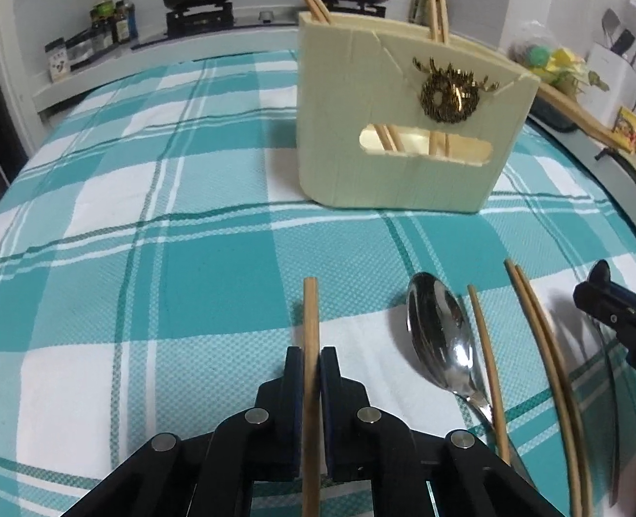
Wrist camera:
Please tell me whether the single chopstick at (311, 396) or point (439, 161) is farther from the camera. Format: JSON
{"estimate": "point (439, 161)"}
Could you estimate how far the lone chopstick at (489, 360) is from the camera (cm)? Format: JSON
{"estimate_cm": 12.9}
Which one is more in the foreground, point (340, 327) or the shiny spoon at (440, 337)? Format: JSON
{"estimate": "shiny spoon at (440, 337)"}
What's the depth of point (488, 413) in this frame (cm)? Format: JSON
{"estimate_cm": 11.7}
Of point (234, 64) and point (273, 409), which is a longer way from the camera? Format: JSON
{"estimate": "point (234, 64)"}
